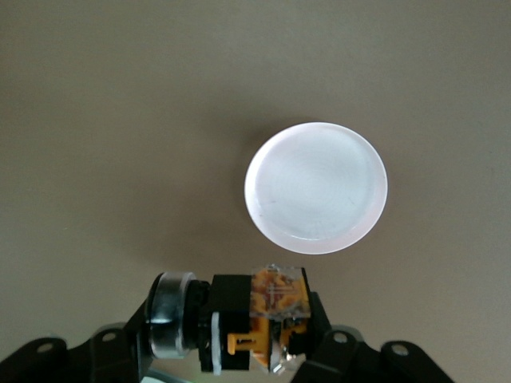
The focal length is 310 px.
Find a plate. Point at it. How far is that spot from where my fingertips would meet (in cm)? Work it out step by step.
Where the fingertips would meet: pixel (237, 305), depth ≈ 16.4 cm
Plate: pixel (316, 177), depth ≈ 41.6 cm
Ahead = object depth − fingertip depth = 41.6 − 16.4 = 25.2 cm
Right of the fingertips ≈ 9.0 cm
Down from the fingertips ≈ -8.0 cm
Distance = √(ahead² + right² + down²) = √(25.2² + 9.0² + (-8.0)²) = 27.9 cm
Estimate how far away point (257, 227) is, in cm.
43.0
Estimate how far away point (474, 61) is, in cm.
35.1
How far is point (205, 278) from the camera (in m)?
0.493
